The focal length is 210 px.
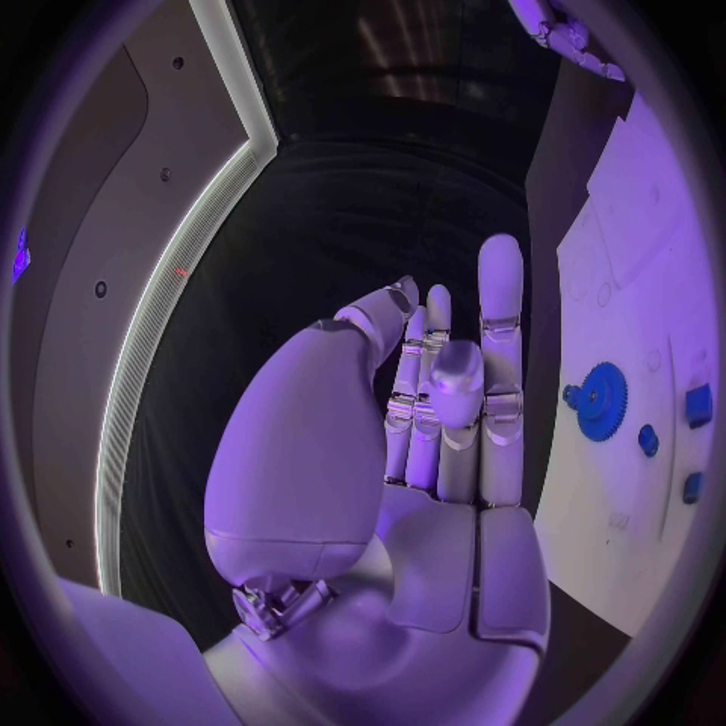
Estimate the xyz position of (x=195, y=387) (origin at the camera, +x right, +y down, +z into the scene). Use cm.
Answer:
(-74.4, 8.3, 72.5)

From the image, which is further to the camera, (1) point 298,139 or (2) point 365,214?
(1) point 298,139

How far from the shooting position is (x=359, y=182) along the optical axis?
792 mm

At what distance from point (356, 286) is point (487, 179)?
0.718 meters

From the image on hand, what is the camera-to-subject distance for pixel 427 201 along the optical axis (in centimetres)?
68.9

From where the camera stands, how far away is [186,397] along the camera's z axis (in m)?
0.726

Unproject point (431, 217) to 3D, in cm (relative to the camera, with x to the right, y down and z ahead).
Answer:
(24.0, -43.1, 66.6)

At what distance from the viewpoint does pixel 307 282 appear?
706mm

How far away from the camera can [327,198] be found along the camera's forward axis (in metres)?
0.807

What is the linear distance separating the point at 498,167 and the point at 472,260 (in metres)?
0.553

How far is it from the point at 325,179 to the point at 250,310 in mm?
625

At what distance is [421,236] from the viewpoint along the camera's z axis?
2.138 ft

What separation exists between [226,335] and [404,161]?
100.6 cm

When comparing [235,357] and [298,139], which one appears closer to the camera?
[235,357]

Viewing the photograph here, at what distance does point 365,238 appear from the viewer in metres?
0.698

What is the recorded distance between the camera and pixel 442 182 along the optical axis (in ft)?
2.313

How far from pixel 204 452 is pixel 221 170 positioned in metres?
1.301

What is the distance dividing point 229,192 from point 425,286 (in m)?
1.314

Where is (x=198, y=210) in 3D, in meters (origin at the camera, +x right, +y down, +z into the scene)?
(-0.991, -0.727, 0.859)

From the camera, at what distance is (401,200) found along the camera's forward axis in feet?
2.340

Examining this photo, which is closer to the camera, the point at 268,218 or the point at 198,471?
the point at 198,471
